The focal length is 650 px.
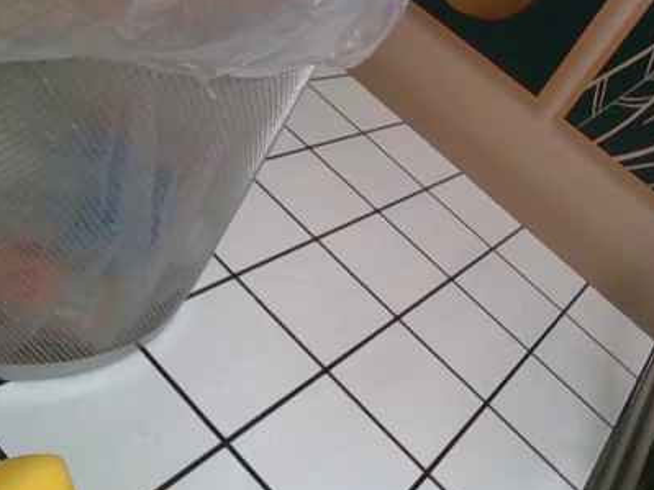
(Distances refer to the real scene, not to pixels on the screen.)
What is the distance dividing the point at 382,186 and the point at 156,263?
379 mm

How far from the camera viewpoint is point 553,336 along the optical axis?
2.037 feet

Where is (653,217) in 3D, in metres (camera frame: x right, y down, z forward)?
(0.384, -0.033, 0.732)

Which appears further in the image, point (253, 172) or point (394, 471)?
point (394, 471)

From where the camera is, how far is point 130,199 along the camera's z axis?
11.54 inches

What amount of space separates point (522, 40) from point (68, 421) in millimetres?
651

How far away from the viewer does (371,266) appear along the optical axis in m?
0.58

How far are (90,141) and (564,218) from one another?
66.2 centimetres

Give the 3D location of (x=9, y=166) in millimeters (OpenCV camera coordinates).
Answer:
(-124, -31, 264)

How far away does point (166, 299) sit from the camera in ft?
1.28

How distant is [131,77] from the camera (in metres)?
0.24

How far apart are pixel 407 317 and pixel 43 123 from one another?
0.36 metres

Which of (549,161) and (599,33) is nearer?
(599,33)

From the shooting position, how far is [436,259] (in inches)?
24.78

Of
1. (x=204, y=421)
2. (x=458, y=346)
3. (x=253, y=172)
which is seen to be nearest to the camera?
(x=253, y=172)

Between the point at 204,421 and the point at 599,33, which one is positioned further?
the point at 599,33

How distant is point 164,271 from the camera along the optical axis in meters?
0.36

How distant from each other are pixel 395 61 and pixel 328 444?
1.951 ft

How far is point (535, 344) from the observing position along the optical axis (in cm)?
59.8

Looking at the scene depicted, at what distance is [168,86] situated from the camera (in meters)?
0.25

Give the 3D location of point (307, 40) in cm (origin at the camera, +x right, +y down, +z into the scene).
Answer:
(-0.7, -7.7, 24.7)

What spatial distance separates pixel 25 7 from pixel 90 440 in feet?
0.79

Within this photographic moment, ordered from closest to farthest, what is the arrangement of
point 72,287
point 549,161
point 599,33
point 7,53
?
point 7,53, point 72,287, point 599,33, point 549,161
